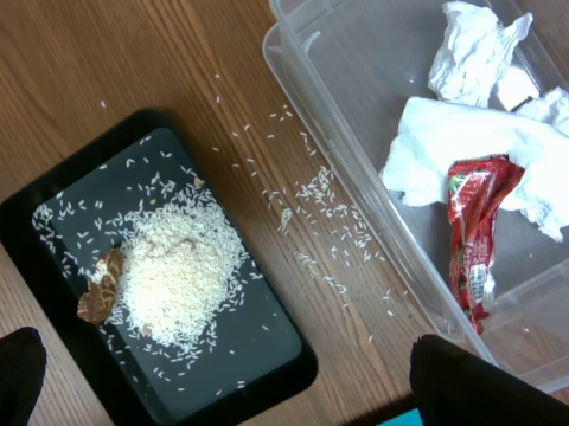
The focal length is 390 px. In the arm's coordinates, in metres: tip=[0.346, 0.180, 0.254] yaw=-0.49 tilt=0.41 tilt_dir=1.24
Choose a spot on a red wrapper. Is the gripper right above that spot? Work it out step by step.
Red wrapper: at (472, 225)
Spot straight below the gripper: (249, 236)
Gap right in the picture: about 0.174 m
Gap up in the picture: about 0.016 m
Picture right, in the arm's axes = (cos(yaw), sin(yaw)) = (cos(-0.49), sin(-0.49)) = (0.882, -0.471)
Picture up, in the arm's axes = (-sin(yaw), cos(yaw)) = (0.471, 0.882)
Move = gap right * picture right + gap up * picture up = 0.174 * (0.882, -0.471) + 0.016 * (0.471, 0.882) = (0.161, -0.068) m
Goal = tip + move = (0.346, 0.180) + (0.161, -0.068) = (0.507, 0.112) m
Length of the move = sqrt(0.161^2 + (-0.068)^2) = 0.175 m
Lined up (within 0.02 m)? 0.175 >= 0.02, so no
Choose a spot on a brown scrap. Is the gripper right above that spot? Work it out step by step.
Brown scrap: at (101, 290)
Spot straight below the gripper: (249, 236)
Gap right in the picture: about -0.133 m
Gap up in the picture: about -0.050 m
Picture right, in the arm's axes = (cos(yaw), sin(yaw)) = (cos(-0.49), sin(-0.49)) = (0.882, -0.471)
Picture up, in the arm's axes = (-sin(yaw), cos(yaw)) = (0.471, 0.882)
Move = gap right * picture right + gap up * picture up = -0.133 * (0.882, -0.471) + (-0.050) * (0.471, 0.882) = (-0.141, 0.019) m
Goal = tip + move = (0.346, 0.180) + (-0.141, 0.019) = (0.205, 0.199) m
Length of the move = sqrt((-0.141)^2 + 0.019^2) = 0.142 m
Lined up (within 0.02 m)? 0.142 >= 0.02, so no
